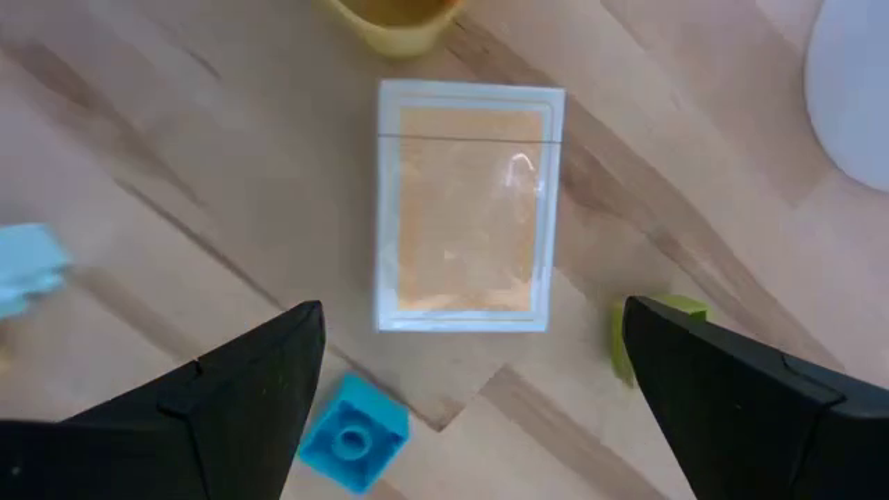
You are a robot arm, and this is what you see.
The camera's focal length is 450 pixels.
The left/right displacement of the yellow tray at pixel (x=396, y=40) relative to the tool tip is 2.6 cm to the left.
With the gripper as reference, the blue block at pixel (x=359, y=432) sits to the left.
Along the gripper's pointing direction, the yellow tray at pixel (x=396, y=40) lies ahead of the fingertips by 7.5 cm.
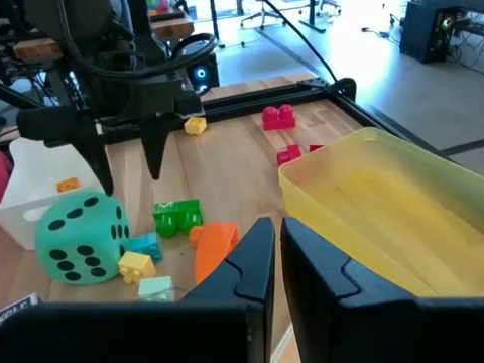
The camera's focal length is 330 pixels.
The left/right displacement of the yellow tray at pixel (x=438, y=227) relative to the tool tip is 22.7 cm to the right.
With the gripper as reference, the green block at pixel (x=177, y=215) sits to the left.
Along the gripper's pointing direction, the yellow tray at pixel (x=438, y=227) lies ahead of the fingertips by 27.3 cm.
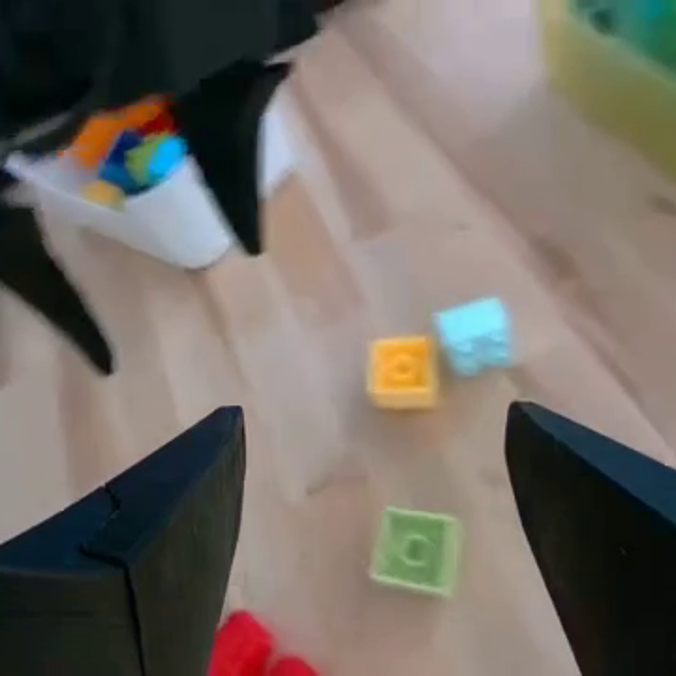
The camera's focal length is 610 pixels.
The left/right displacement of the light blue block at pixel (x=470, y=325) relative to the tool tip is 5.8 cm to the right.
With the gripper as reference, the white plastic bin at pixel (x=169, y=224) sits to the left.
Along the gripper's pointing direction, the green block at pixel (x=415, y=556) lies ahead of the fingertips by 11.9 cm.
